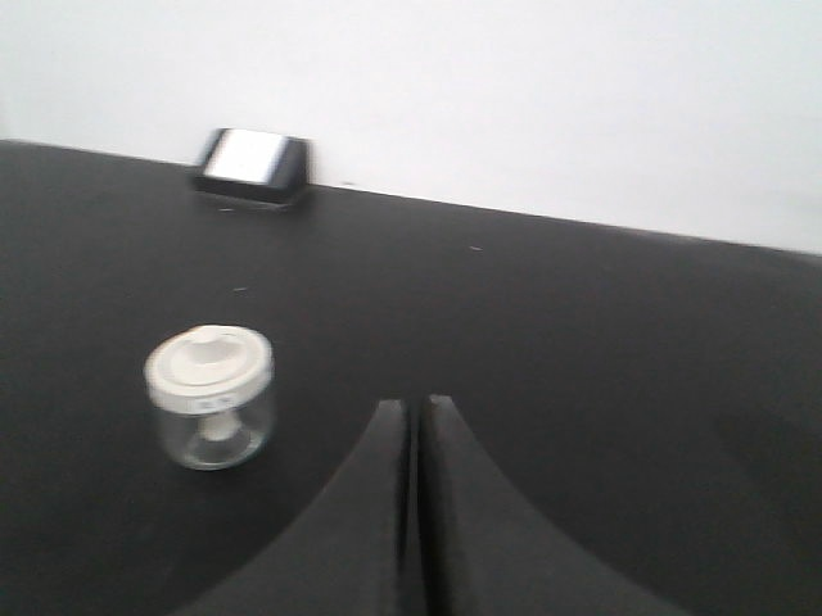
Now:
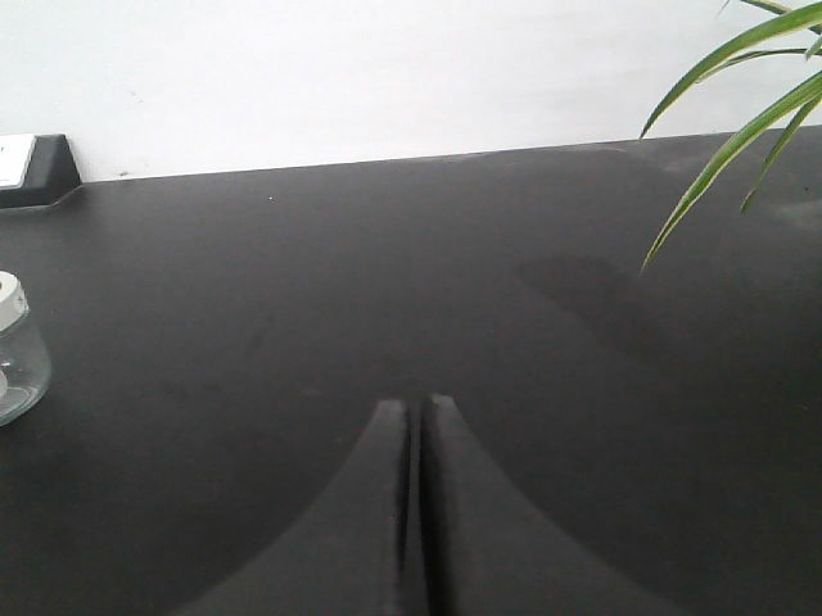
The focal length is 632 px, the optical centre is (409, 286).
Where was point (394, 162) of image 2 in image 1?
[606, 230]
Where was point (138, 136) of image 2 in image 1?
[369, 153]
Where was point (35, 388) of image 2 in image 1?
[259, 435]
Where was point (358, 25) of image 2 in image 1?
[608, 92]
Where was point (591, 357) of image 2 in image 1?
[782, 573]
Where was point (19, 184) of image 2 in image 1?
[266, 181]
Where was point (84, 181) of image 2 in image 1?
[313, 182]
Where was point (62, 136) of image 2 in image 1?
[305, 140]
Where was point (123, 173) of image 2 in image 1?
[348, 183]
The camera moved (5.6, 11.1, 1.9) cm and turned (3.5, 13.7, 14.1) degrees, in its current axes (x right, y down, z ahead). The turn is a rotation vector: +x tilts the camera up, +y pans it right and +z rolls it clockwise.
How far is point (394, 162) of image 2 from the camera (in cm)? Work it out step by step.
In image 1: (606, 230)
Lens distortion: small
Corrected for the turn = (606, 230) rotated by (-3.5, -13.7, -14.1) degrees = (436, 244)
Parallax in y = 244 - 162 = 82 px
Pixels from centre = 244 - 286 = -42 px
Depth = (focal length * move down - pixels from centre * move ahead) / parallax = (632 * 11.1 - (-42) * 1.9) / 82 = (7015.2 - (-79.8)) / 82 = 7095 / 82 = 86.5 cm
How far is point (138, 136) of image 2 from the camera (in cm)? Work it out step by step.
In image 1: (369, 153)
Lens distortion: small
Corrected for the turn = (369, 153) rotated by (-3.5, -13.7, -14.1) degrees = (186, 220)
Parallax in y = 220 - 136 = 84 px
Pixels from centre = 220 - 286 = -66 px
Depth = (focal length * move down - pixels from centre * move ahead) / parallax = (632 * 11.1 - (-66) * 1.9) / 84 = (7015.2 - (-125.4)) / 84 = 7140.6 / 84 = 85.0 cm
